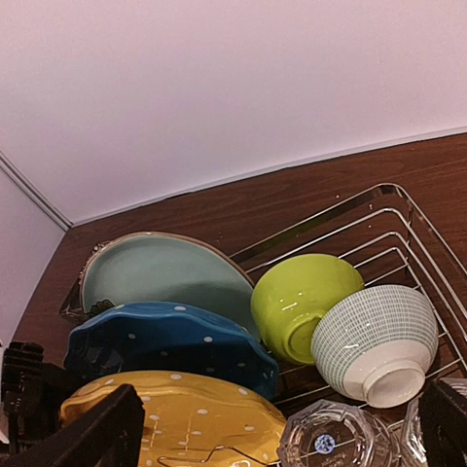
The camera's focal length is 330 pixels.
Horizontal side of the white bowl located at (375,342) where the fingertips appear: left
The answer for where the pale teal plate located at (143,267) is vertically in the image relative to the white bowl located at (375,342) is up.
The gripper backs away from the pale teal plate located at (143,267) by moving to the right.
